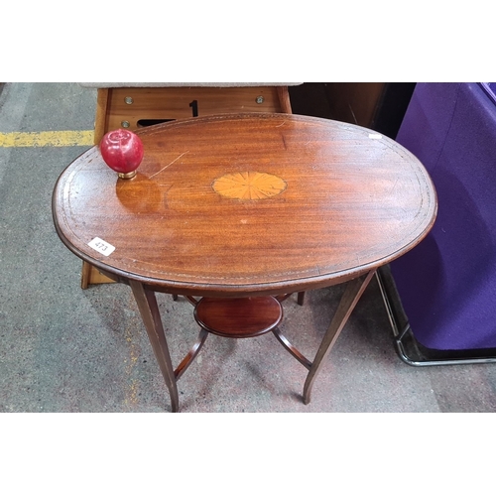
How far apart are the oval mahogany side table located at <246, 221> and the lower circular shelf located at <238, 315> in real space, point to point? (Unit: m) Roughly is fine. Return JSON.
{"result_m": 0.4}
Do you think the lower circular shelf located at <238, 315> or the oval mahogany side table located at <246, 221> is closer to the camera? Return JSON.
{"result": "oval mahogany side table"}
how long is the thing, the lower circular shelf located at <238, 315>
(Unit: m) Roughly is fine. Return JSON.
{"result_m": 0.2}
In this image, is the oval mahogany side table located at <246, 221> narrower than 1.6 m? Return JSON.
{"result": true}
